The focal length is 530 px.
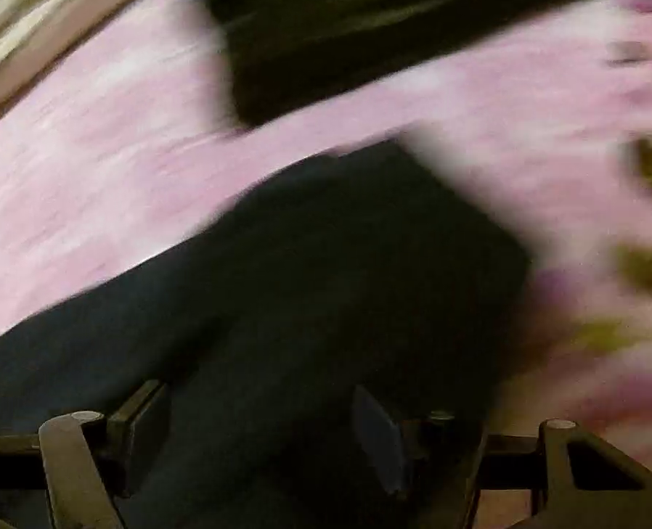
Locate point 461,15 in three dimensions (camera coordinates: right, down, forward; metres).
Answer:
(0.089, -0.153, 0.309)

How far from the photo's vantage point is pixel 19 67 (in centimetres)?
54.1

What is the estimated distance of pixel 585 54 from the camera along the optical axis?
297mm

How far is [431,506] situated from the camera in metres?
0.07

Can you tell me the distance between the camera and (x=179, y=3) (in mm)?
554

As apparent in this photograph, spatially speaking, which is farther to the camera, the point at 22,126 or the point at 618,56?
the point at 22,126

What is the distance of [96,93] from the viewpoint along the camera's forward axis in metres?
0.52

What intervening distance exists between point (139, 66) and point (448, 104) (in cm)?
34.7

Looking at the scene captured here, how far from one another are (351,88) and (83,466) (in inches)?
12.67

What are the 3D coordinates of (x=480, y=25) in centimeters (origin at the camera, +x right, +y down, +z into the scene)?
(10.3, -15.0, 31.5)

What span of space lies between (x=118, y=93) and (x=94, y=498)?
51.2cm

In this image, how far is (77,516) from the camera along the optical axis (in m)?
0.06

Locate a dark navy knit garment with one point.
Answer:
(294,267)

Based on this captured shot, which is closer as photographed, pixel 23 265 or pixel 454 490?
pixel 454 490

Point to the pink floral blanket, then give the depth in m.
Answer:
(40, 165), 0.483 m

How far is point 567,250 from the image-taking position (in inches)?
9.94

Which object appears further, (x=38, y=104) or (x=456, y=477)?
(x=38, y=104)

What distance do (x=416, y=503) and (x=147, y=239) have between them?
33.9cm

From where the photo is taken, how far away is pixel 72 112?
20.14 inches
